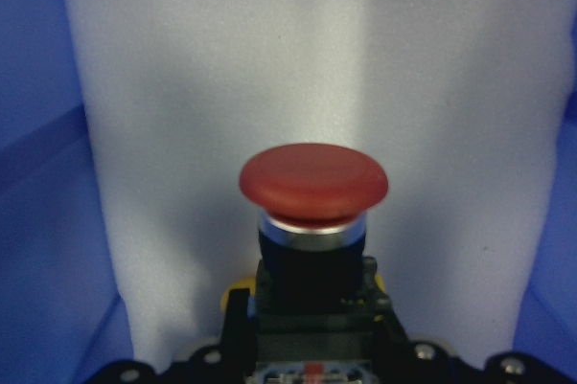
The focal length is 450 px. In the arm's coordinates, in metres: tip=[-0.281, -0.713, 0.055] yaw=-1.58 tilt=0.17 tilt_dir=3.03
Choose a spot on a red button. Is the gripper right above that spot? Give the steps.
Red button: pixel (311, 185)
Going straight down, the gripper lands at: (301, 273)
Offset right in the image: about 0.001 m
Offset up in the image: about 0.055 m
Image right, in the arm's axes = (cos(yaw), sin(yaw)) = (cos(-1.58), sin(-1.58)) = (-0.009, -1.000)
Image up, in the arm's axes = (-sin(yaw), cos(yaw)) = (1.000, -0.009)
Move = offset right * image right + offset up * image up = 0.001 * (-0.009, -1.000) + 0.055 * (1.000, -0.009) = (0.055, -0.001) m
New position = tip + move = (-0.281, -0.713) + (0.055, -0.001) = (-0.226, -0.714) m
Length of the move = sqrt(0.055^2 + (-0.001)^2) = 0.055 m
Lined up (within 0.02 m)? 0.055 >= 0.02, so no
